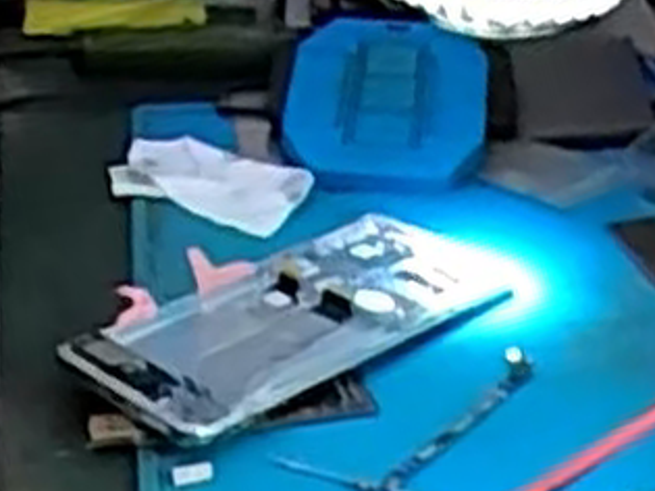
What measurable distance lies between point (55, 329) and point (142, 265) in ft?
0.236

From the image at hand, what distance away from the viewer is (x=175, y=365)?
525 mm

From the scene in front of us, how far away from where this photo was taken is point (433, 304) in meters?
0.585

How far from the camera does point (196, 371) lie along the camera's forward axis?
525 mm

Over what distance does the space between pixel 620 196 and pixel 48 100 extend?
27.4 cm

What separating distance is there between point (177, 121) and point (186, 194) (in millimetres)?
83

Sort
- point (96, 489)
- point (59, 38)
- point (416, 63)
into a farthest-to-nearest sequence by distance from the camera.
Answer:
point (59, 38), point (416, 63), point (96, 489)

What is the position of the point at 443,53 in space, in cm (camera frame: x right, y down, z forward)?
(5.2, -8.7, 71.8)

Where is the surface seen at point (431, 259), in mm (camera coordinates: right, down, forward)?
(39, 5, 608)

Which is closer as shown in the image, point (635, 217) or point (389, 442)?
point (389, 442)

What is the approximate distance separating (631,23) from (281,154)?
0.679ft

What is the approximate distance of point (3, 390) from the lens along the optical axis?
52.7 cm

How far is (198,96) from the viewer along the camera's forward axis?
2.440 feet

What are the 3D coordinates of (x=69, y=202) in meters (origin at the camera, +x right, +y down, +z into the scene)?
(-0.109, -0.018, 0.663)

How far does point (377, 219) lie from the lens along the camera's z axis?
2.070 ft

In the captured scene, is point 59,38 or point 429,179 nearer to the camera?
point 429,179

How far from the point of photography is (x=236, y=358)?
534mm

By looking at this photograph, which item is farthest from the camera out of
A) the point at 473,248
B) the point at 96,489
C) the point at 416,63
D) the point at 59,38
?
the point at 59,38

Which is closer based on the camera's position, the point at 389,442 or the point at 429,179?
the point at 389,442

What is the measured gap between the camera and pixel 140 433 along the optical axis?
501mm

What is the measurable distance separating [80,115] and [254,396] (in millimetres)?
265

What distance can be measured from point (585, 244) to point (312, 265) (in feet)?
0.360

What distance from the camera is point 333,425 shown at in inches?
20.34
